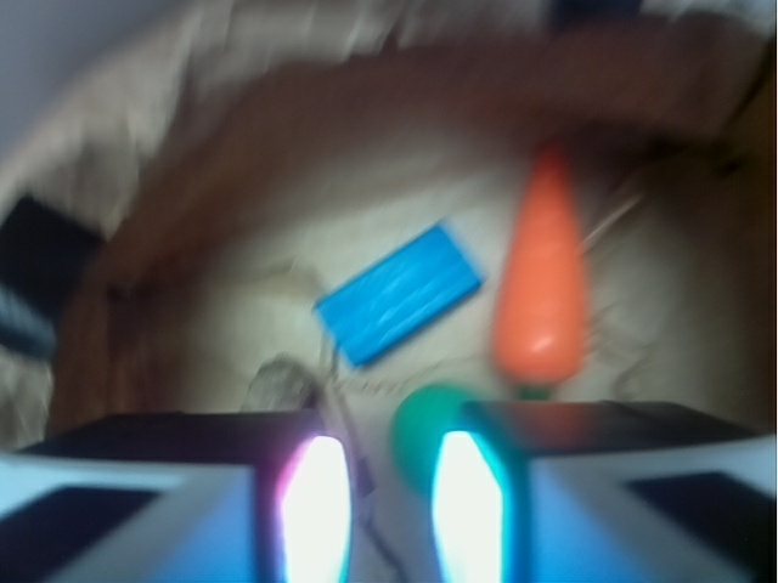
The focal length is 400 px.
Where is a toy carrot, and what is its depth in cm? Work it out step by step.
Pixel: (543, 272)
Edge pixels: (505, 265), (586, 270)
Size in the image = √((586 − 505)² + (270 − 265)²) = 81 px
True size ≈ 2.9 cm
Distance from the camera = focal length × true size / size in the image = 400 × 2.9 / 81 = 14.3 cm
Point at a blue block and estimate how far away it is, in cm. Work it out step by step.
Pixel: (399, 293)
Edge pixels: (333, 340), (464, 254)
Size in the image = √((464 − 333)² + (340 − 254)²) = 157 px
True size ≈ 6.0 cm
Distance from the camera = focal length × true size / size in the image = 400 × 6.0 / 157 = 15.3 cm
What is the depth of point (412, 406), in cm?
13.9
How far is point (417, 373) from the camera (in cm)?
16.2
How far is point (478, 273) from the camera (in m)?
0.152
